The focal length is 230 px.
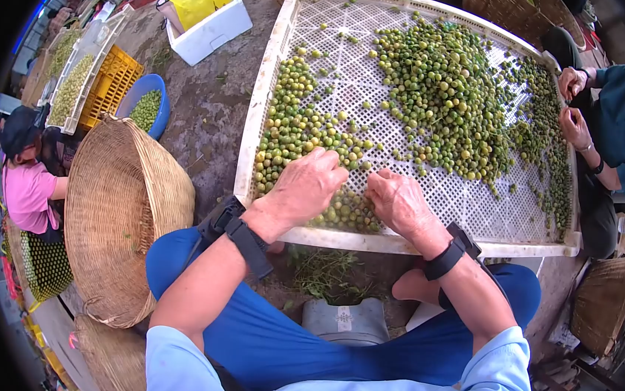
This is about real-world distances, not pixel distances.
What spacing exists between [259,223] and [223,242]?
4.9 centimetres

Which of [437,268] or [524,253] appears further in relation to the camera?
[524,253]

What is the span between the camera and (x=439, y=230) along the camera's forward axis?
27.1cm

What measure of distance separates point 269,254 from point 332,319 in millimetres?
267

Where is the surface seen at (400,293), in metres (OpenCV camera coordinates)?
(0.242, 0.273, 0.560)

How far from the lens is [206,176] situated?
700 mm

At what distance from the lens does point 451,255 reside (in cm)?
24.3

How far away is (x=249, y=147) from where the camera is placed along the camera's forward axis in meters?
0.354

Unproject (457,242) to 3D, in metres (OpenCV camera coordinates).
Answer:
(0.191, 0.062, 0.254)

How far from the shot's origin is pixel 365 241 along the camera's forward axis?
12.81 inches

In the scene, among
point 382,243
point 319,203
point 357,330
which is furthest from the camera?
point 357,330

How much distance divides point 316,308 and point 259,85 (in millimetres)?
563

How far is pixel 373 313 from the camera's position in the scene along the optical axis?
0.541 metres

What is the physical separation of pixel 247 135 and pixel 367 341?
48.3 cm

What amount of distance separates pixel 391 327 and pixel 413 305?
0.342 feet

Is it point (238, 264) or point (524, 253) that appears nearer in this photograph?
point (238, 264)

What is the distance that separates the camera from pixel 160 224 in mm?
391

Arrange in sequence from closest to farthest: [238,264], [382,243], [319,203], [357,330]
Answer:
[238,264]
[319,203]
[382,243]
[357,330]

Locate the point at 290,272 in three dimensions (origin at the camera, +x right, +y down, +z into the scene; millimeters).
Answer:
(-69, 229, 659)

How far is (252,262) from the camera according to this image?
247 millimetres

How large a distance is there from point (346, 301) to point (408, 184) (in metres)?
0.483

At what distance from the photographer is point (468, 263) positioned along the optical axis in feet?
0.780
